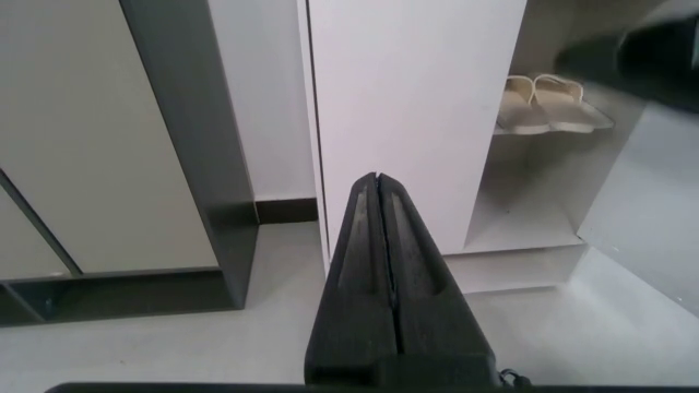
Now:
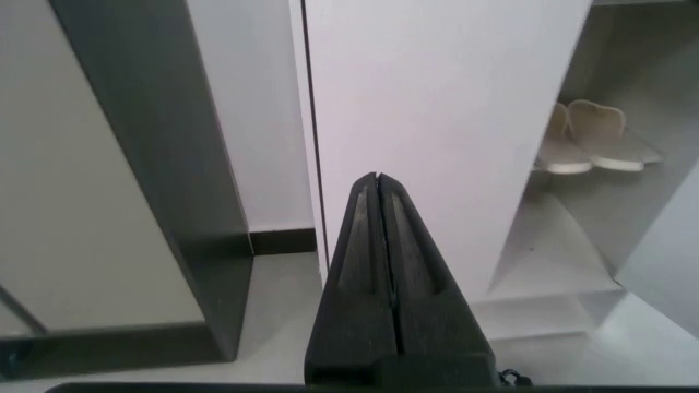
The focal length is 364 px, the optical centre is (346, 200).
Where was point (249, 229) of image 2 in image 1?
[255, 198]
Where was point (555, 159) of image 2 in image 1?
[519, 123]
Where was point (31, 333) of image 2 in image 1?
[69, 274]
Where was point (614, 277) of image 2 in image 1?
[577, 233]
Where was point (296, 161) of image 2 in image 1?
[298, 134]
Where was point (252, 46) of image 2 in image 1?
[261, 29]
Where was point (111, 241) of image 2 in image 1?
[143, 187]
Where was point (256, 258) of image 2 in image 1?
[261, 226]
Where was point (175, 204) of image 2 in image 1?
[196, 157]
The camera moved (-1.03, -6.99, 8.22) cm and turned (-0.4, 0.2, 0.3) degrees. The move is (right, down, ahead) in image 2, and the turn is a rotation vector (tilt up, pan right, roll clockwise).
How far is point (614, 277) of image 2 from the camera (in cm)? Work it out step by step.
Same point in image 1: (577, 233)
Lens distortion: small
With the camera's turn undone = (577, 233) rotated by (0.4, -0.2, -0.3) degrees = (575, 229)
Parallax in y = 229 - 277 = -48 px
Pixels from centre = 229 - 200 = 29 px
Depth = (focal length * move down - pixels from centre * move ahead) / parallax = (364 * (-6.99) - 29 * 8.22) / (-48) = (-2544.36 - 238.38) / (-48) = -2782.74 / (-48) = 58.0 cm
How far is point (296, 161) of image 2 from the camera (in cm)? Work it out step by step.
Same point in image 1: (298, 134)
Lens distortion: small
With the camera's turn undone = (298, 134) rotated by (0.4, -0.2, -0.3) degrees = (296, 132)
Parallax in y = 132 - 161 = -29 px
Pixels from centre = 132 - 200 = -68 px
Depth = (focal length * move down - pixels from centre * move ahead) / parallax = (364 * (-6.99) - (-68) * 8.22) / (-29) = (-2544.36 - (-558.96)) / (-29) = -1985.4 / (-29) = 68.5 cm
